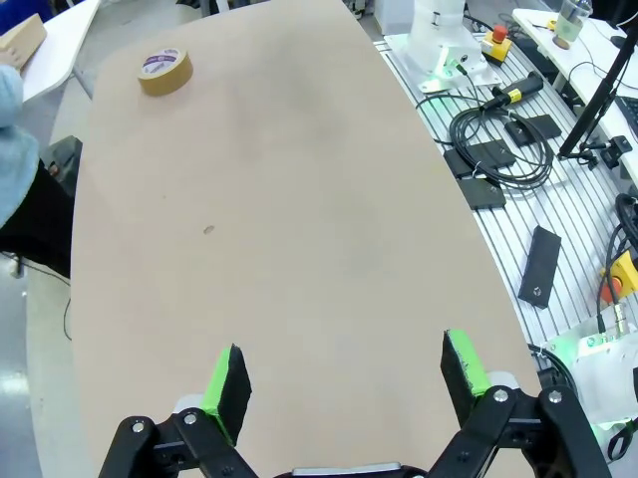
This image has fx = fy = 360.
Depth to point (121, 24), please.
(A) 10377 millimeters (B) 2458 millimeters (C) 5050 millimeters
B
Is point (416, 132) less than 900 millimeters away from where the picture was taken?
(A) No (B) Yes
B
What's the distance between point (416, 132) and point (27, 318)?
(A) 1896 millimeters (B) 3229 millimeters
A
